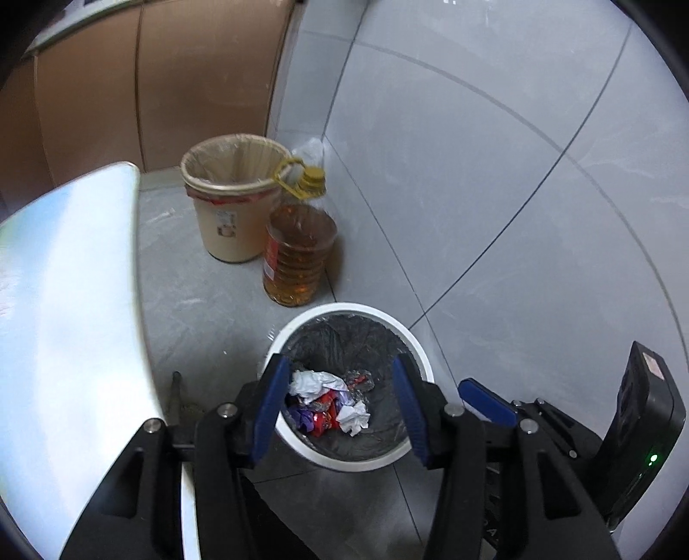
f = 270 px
Operator: Width across the large oil bottle seen at (299, 254), please. Answer in a sentence.
Robot: Side to side, the width of the large oil bottle seen at (299, 254) is about 14.0 cm.
Operator: In this picture, how far from the camera is the white bin seen at (345, 310)? Answer in a sentence.
Robot: The white bin seen at (345, 310) lies at roughly 39.9 cm from the camera.
Operator: Where along the depth axis is the beige bin seen at (231, 203), counting from the camera? Answer in a sentence.
Robot: Along the camera's viewing axis, the beige bin seen at (231, 203) is 50.1 cm out.
